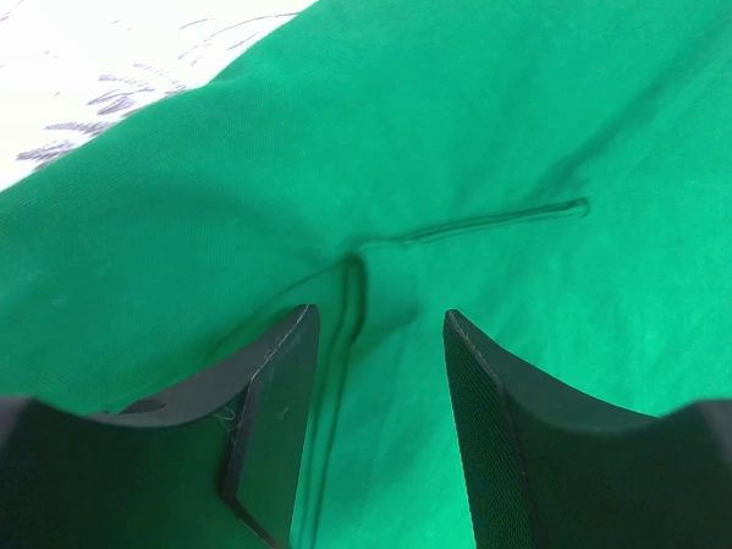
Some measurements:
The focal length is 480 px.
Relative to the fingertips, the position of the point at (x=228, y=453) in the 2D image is lower.
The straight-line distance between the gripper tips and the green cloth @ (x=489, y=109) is 8.1cm.
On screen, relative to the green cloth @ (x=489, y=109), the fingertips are lower.
